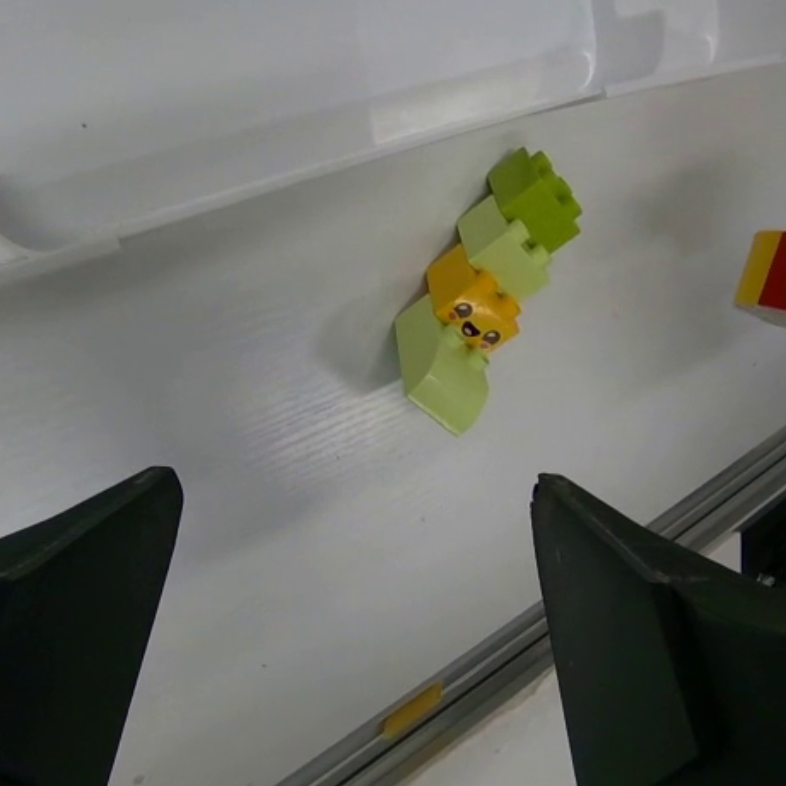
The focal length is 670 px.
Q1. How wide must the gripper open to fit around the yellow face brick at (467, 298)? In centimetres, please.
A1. around 2.5 centimetres

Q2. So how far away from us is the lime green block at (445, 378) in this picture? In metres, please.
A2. around 0.249 metres

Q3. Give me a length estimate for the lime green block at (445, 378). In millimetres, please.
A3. around 48 millimetres

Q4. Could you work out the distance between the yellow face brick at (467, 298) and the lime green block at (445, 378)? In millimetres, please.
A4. around 33 millimetres

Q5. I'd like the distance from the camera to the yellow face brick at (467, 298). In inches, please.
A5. around 10.1 inches

